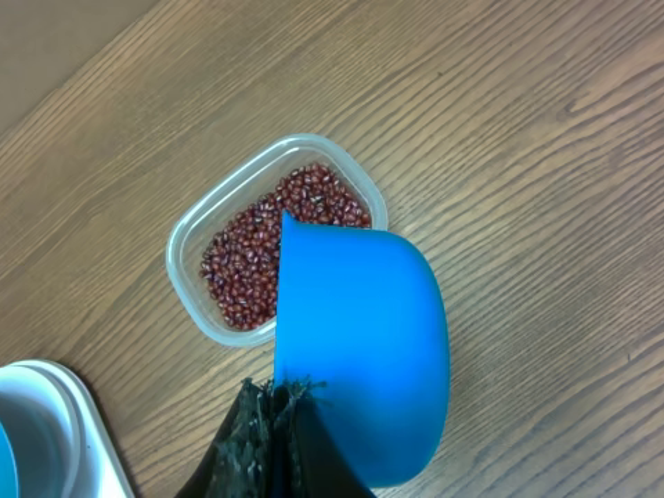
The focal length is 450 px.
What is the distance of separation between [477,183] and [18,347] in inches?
18.02

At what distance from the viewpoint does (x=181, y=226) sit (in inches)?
12.92

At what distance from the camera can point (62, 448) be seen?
13.58 inches

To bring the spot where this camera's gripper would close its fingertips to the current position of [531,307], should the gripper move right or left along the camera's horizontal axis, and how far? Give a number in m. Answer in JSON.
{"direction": "right", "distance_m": 0.156}

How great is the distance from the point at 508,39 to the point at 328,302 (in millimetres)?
375

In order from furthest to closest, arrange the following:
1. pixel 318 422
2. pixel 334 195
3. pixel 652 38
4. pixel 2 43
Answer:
pixel 2 43 > pixel 652 38 > pixel 334 195 > pixel 318 422

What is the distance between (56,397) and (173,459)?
0.375ft

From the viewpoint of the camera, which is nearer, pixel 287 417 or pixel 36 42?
pixel 287 417

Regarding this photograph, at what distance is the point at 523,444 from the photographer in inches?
12.94

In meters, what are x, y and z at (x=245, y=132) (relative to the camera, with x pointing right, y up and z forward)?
(-0.083, 0.111, 0.419)

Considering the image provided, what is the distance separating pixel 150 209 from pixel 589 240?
0.38 meters

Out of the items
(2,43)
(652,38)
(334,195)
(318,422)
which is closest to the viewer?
(318,422)

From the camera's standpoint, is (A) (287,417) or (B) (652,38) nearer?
(A) (287,417)

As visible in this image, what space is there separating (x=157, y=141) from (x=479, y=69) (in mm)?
306

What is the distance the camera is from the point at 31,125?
47.2 cm

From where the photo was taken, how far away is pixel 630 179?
353 mm

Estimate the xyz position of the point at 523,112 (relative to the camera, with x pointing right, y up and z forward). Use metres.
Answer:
(0.153, 0.110, 0.376)

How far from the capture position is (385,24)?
0.42 meters

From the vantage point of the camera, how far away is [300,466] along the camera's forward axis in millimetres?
61

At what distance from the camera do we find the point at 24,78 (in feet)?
1.47

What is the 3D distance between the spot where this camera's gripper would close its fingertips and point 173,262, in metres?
0.26

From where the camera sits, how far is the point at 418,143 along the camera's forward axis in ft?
1.27

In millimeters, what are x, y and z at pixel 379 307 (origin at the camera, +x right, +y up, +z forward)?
(11, -14, 105)

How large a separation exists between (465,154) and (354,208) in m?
0.11

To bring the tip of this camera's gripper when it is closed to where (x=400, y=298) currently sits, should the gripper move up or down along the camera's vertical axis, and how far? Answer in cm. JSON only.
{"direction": "up", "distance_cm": 2.3}

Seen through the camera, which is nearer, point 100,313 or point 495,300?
point 495,300

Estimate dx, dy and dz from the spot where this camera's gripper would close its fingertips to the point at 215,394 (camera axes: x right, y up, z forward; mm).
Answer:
(-90, -90, 280)
